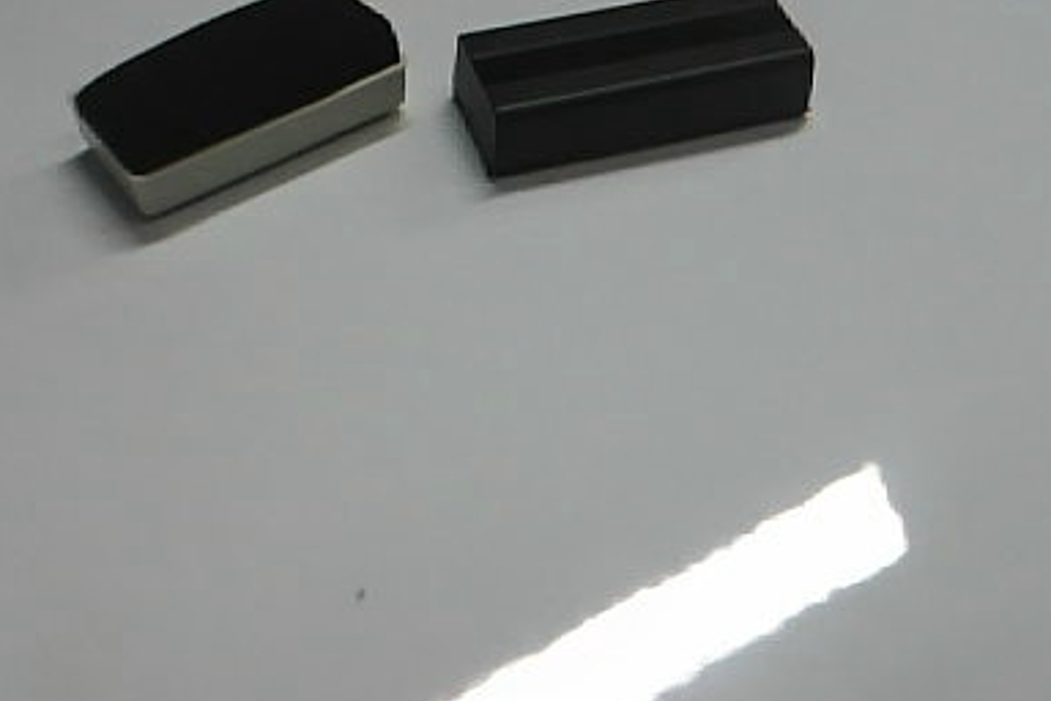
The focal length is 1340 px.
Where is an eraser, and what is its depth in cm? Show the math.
Location: (294, 67)
Opposite edges: (98, 154), (389, 27)
Size in the image = √((389 - 98)² + (154 - 27)²) = 318 px
Real size ≈ 11.6 cm
Distance = focal length · real size / size in the image = 1340 · 11.6 / 318 = 48.9 cm
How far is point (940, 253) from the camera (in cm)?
46.5
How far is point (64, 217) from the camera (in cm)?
48.3
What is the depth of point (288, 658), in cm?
37.8
